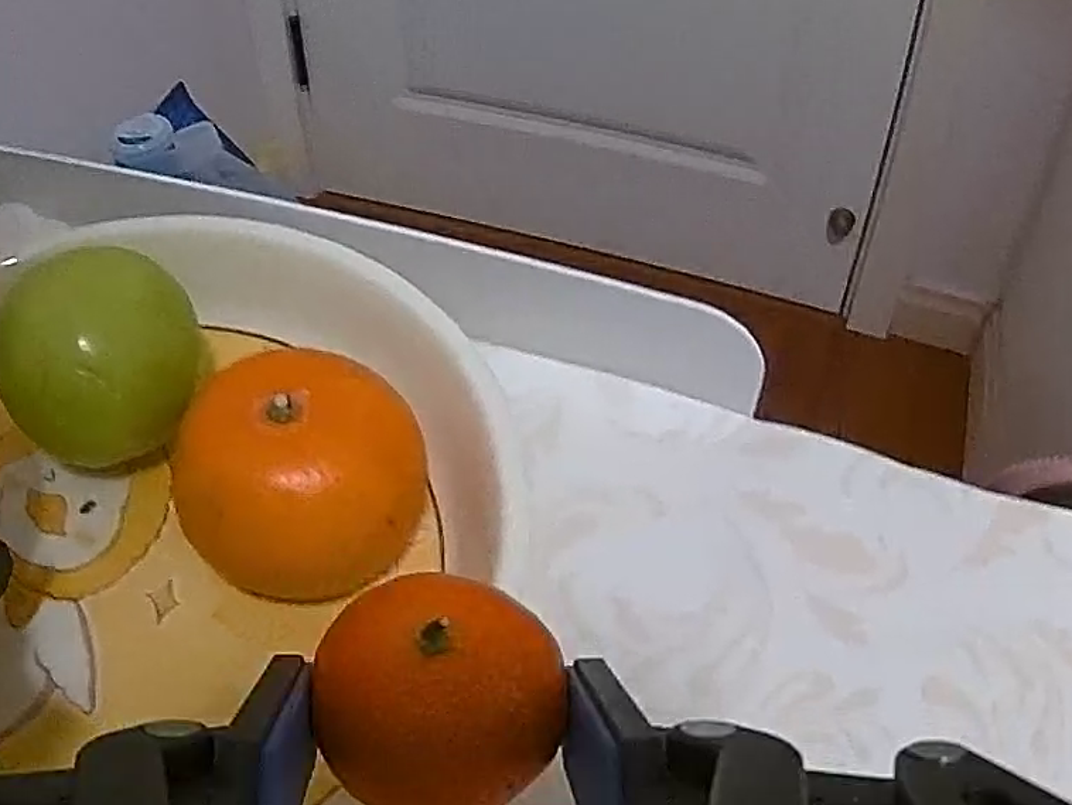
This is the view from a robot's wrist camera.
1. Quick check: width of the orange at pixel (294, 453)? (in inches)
2
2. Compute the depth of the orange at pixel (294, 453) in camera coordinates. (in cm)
22
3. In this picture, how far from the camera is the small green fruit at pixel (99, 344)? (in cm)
24
